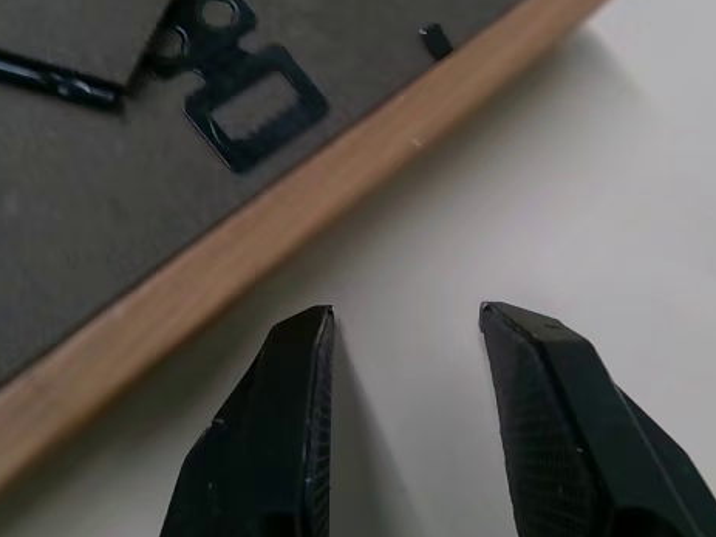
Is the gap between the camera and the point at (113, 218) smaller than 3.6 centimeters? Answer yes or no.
No
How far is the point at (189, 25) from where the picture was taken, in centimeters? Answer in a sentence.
In this image, the depth of the point at (189, 25) is roughly 10.4 centimeters.
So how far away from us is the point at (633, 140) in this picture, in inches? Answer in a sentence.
The z-distance from the camera to the point at (633, 140) is 5.3 inches.
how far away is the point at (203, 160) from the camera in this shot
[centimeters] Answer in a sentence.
From the viewpoint of this photo, the point at (203, 160) is 9.7 centimeters away.
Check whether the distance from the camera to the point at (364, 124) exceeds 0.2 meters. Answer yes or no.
No
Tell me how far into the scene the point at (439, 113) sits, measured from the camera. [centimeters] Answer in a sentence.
From the viewpoint of this photo, the point at (439, 113) is 10.9 centimeters away.
